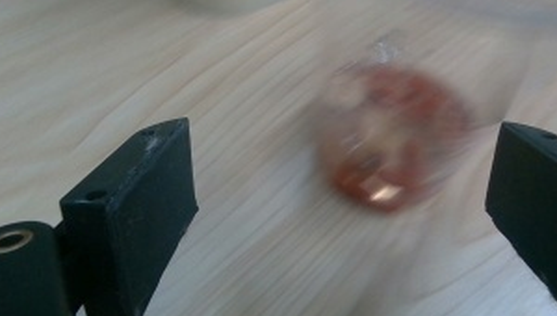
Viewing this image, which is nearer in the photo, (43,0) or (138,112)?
(138,112)

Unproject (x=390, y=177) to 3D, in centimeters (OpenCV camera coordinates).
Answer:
(4.0, 0.7, 14.3)

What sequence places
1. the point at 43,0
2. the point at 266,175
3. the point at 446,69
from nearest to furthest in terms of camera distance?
the point at 266,175
the point at 446,69
the point at 43,0

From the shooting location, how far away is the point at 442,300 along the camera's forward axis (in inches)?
4.99

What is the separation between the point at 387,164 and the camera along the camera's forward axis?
145 mm

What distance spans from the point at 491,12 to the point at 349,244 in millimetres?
147

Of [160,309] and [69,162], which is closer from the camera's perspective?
[160,309]

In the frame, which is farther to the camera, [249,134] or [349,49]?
[349,49]

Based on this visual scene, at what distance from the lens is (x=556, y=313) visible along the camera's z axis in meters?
0.12

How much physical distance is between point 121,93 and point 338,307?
11.7 centimetres

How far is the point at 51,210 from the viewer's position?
0.14m

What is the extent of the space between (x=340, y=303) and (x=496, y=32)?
0.15 m

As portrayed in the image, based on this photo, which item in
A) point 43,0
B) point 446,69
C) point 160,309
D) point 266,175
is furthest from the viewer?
point 43,0

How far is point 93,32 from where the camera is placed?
0.18 m

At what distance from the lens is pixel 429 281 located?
0.426ft

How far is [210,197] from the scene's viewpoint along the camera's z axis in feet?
0.47

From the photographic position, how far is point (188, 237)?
13.8 centimetres

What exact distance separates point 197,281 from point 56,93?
99mm

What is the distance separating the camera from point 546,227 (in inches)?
3.00

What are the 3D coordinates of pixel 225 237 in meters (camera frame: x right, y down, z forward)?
(-0.017, 0.026, 0.137)

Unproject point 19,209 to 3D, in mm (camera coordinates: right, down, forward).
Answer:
(-88, 17, 143)

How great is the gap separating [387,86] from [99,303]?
0.13 metres

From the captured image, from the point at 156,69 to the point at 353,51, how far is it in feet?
0.29
